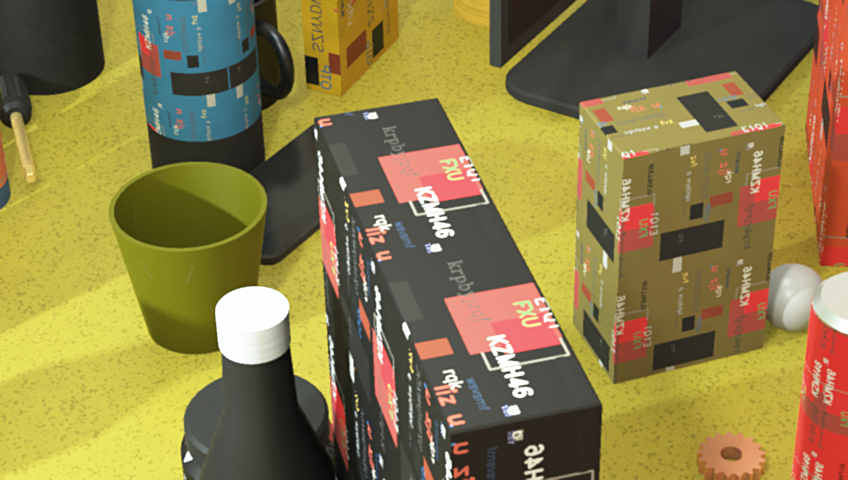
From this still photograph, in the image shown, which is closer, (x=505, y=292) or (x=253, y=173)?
(x=505, y=292)

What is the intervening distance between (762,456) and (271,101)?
47.9 centimetres

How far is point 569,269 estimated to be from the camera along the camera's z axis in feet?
4.018

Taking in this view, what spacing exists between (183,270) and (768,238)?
328mm

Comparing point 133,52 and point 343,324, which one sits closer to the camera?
point 343,324

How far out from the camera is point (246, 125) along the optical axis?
1.288 metres

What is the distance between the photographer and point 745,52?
55.73 inches

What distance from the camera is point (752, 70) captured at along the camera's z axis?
139.5 cm

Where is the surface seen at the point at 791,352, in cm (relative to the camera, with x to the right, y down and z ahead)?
(21.4, 6.5, 115.4)

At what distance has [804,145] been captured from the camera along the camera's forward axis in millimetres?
1333

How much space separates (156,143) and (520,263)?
2.000ft

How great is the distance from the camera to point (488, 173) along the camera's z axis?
131.3cm

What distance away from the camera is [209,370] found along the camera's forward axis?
1151 millimetres

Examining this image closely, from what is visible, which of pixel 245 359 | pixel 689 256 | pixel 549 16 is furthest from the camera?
pixel 549 16

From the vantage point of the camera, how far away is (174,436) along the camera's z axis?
3.624 feet

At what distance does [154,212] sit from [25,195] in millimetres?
161

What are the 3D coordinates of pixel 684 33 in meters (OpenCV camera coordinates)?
(0.189, -0.150, 1.439)
